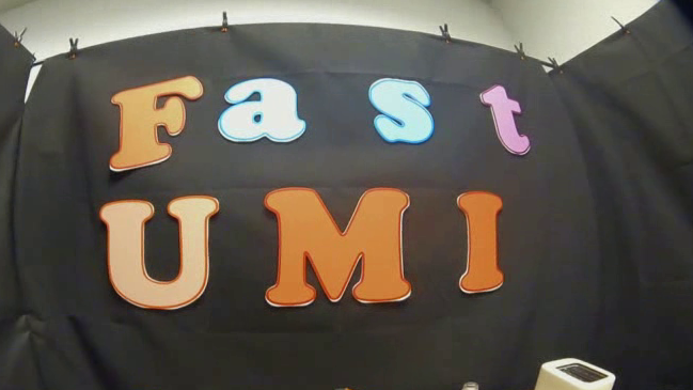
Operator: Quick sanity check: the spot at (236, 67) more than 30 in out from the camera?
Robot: Yes.
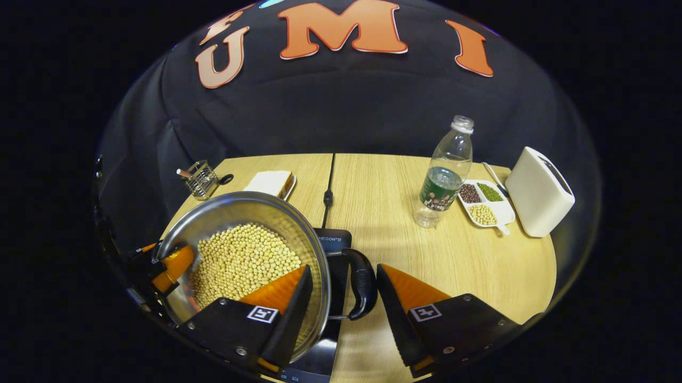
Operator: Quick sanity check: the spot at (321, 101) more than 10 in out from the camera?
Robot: Yes.
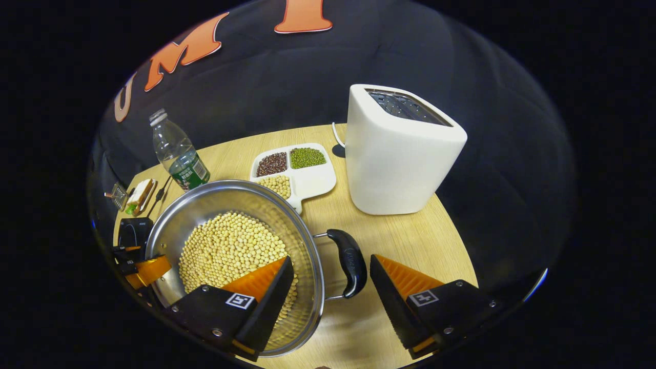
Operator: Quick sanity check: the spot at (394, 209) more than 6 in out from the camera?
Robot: Yes.
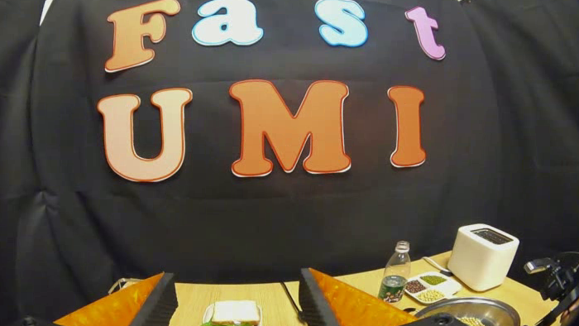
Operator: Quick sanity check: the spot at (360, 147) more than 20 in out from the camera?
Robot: Yes.
